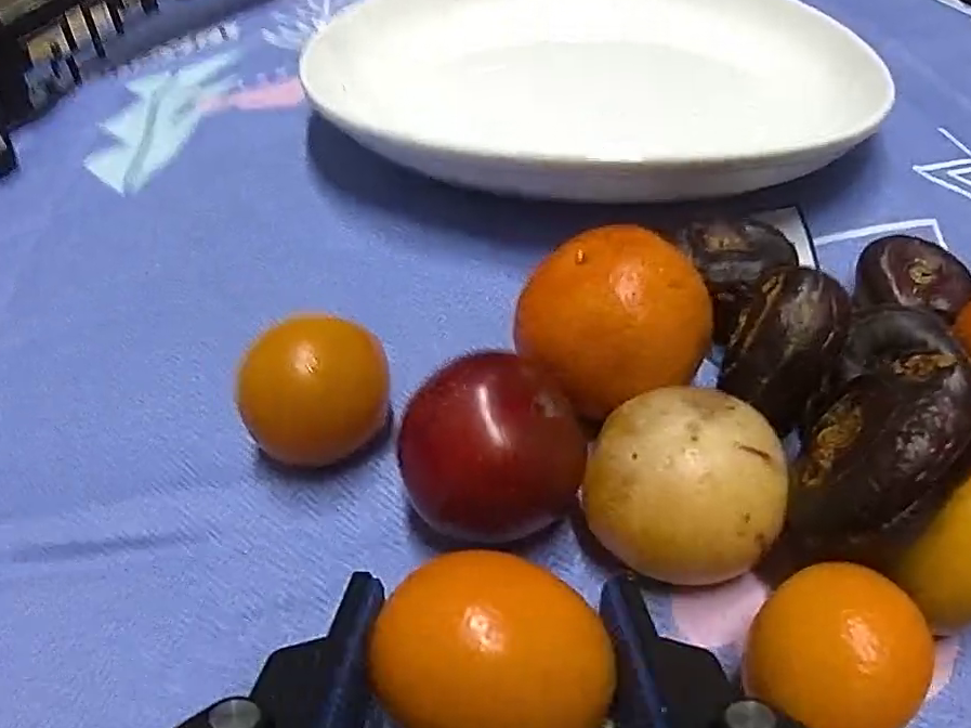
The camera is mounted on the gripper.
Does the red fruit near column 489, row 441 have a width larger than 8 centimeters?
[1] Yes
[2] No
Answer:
[2]
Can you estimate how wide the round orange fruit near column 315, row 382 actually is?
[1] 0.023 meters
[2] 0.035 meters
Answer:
[2]
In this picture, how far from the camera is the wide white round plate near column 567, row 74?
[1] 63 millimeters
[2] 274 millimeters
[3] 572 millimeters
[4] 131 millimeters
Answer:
[2]
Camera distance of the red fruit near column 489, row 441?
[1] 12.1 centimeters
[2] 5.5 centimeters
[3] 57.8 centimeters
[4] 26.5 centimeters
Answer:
[1]
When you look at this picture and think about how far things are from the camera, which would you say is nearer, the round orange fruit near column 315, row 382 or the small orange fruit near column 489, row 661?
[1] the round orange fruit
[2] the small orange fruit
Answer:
[2]
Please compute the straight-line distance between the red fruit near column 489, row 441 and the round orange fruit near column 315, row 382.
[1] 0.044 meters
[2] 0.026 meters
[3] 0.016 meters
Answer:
[1]
